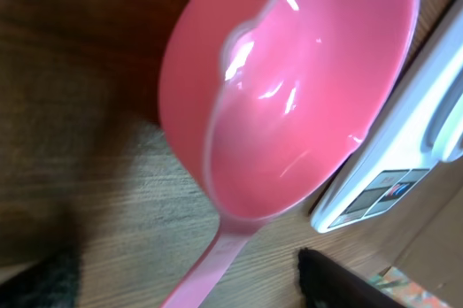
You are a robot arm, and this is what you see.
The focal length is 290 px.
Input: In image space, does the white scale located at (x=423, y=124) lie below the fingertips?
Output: No.
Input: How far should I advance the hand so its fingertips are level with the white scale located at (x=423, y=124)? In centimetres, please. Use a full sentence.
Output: Along the gripper's pointing direction, the white scale located at (x=423, y=124) lies ahead of the fingertips by 9.2 cm.
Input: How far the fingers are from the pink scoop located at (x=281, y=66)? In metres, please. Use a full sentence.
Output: The separation between the fingertips and the pink scoop located at (x=281, y=66) measures 0.072 m.
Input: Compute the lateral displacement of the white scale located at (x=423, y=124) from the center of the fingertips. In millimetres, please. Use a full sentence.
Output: The left-right offset of the white scale located at (x=423, y=124) with respect to the end effector is 138 mm right.
